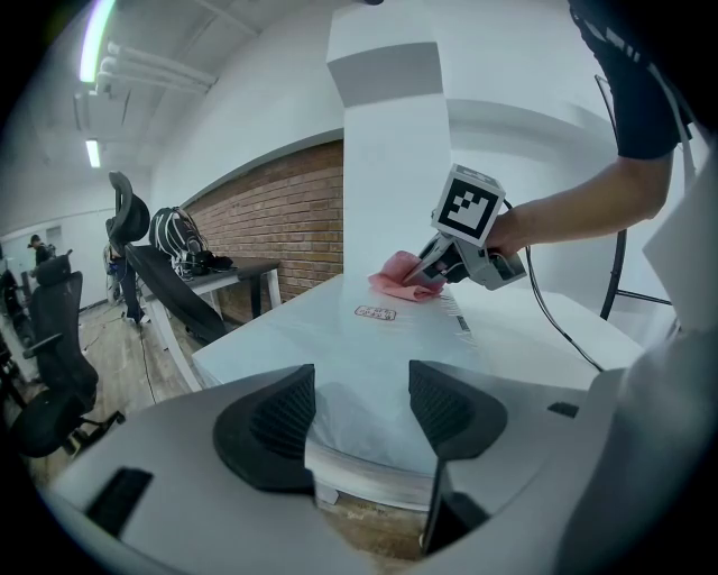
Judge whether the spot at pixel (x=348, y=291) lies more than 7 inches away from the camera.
yes
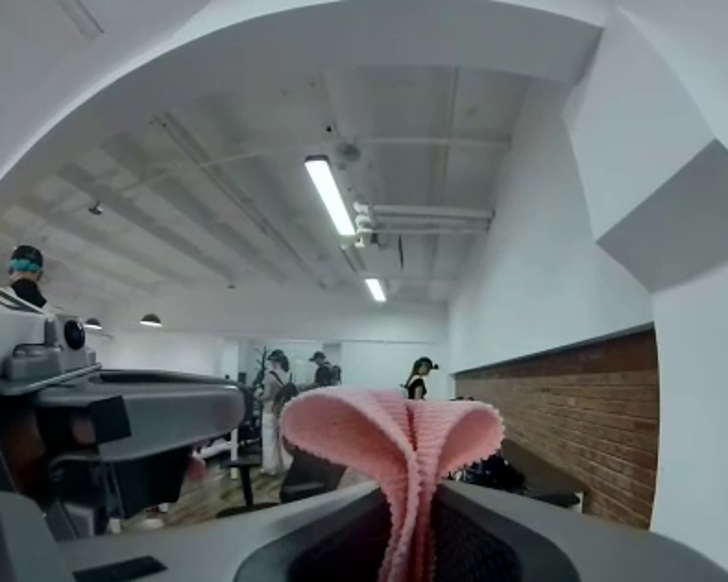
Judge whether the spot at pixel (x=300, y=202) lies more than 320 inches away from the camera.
no
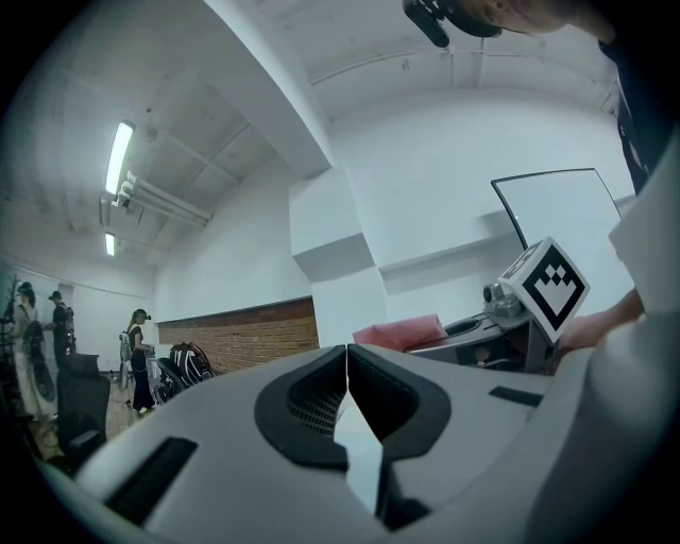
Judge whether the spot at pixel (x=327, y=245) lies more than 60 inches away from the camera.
no
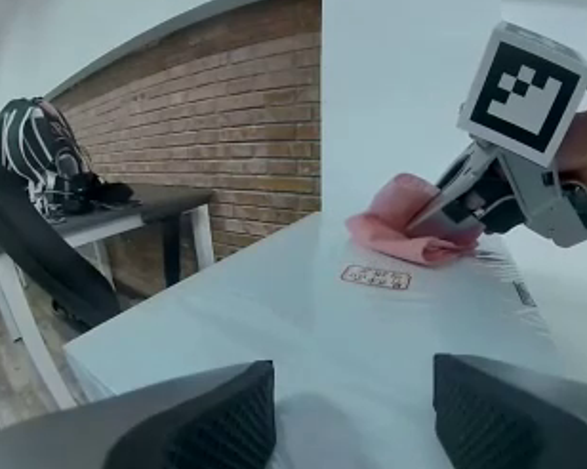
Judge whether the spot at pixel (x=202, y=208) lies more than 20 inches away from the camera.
yes
